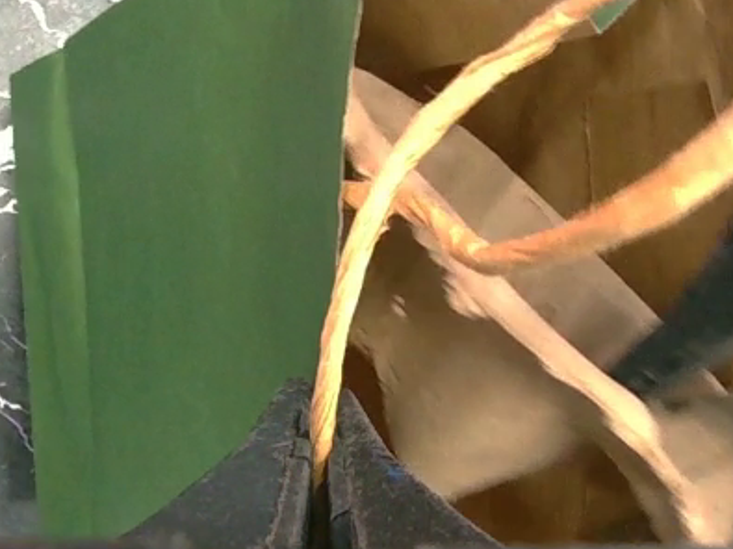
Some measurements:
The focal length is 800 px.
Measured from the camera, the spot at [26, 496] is 387 mm away.
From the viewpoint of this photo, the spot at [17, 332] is 382 mm away.
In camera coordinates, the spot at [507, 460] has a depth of 142 mm.
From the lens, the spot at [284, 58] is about 152 mm away.
